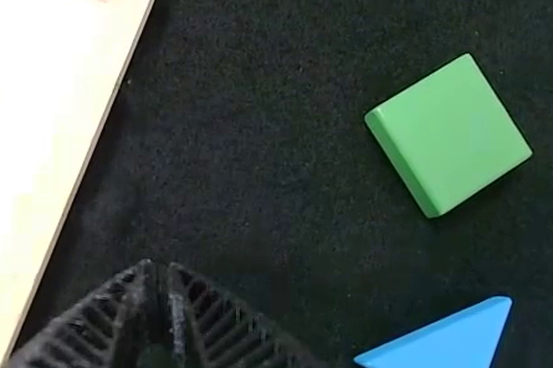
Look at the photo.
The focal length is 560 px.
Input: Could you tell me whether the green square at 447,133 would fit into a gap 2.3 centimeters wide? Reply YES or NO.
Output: NO
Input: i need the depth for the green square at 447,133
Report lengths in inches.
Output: 6.4
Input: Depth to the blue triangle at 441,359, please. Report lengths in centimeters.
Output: 15.4
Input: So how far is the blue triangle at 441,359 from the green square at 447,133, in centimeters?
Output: 6.3
